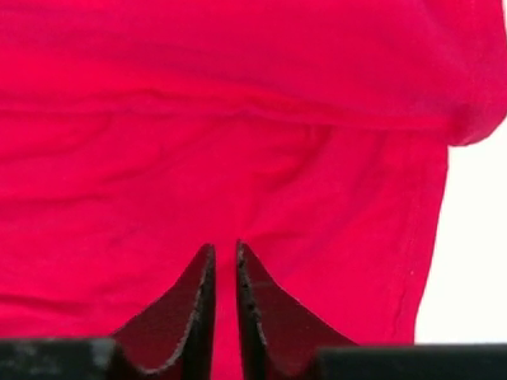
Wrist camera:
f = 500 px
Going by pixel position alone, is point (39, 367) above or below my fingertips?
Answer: In the photo, point (39, 367) is below the fingertips.
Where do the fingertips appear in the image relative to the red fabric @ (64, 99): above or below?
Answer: In the image, the fingertips are below the red fabric @ (64, 99).
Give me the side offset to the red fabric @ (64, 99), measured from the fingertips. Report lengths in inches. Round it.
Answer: Best guess: 4 inches to the left.
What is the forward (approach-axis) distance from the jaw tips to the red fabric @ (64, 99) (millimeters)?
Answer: That'd be 140 millimeters.
